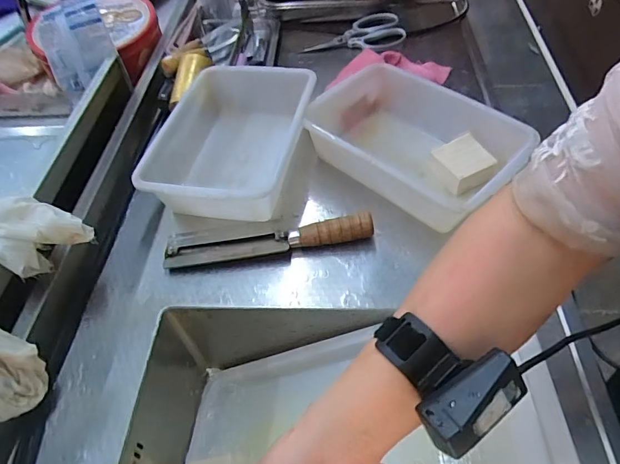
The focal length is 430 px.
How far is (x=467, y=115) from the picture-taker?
673mm

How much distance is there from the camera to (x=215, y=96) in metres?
0.71

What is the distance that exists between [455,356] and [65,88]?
0.79 metres

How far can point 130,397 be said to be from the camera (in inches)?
17.91

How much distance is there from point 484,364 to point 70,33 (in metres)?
0.79

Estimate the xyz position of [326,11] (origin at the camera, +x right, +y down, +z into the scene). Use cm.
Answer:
(3.5, -45.9, 90.5)

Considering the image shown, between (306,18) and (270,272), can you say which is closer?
(270,272)

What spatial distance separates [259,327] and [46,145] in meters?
0.51

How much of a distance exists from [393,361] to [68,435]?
13.61 inches

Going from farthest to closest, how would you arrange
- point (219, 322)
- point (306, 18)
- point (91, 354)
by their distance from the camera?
point (306, 18) > point (219, 322) > point (91, 354)

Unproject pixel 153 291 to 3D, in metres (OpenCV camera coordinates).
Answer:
(-0.191, 0.073, 0.531)

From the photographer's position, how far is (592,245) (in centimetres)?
28.1

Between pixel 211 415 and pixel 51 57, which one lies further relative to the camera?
pixel 51 57

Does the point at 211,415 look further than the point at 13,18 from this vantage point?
No

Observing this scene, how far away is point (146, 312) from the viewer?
51.3cm

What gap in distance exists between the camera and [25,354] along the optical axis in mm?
409

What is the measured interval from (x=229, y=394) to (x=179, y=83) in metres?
0.50

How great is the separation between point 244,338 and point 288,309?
0.10m

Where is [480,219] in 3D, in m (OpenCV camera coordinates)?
(0.127, -0.009, 0.323)

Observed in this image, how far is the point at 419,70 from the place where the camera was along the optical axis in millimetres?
776

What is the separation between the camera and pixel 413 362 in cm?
29.2

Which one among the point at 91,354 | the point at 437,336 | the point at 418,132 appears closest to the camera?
the point at 437,336

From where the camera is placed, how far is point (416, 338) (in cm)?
29.7
